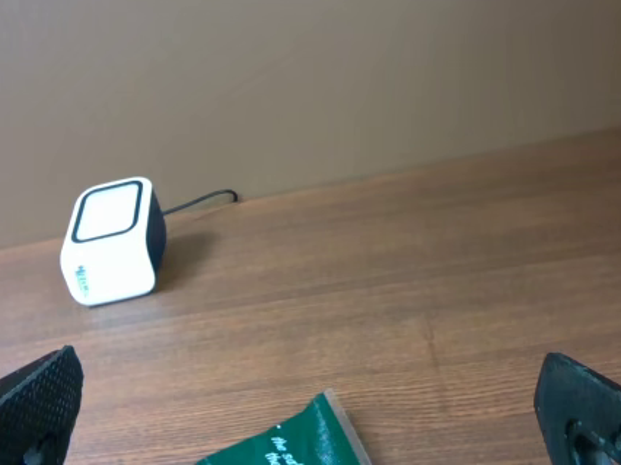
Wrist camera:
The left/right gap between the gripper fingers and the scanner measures 19.7 cm to the left.
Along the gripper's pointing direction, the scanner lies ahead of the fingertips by 33.2 cm.
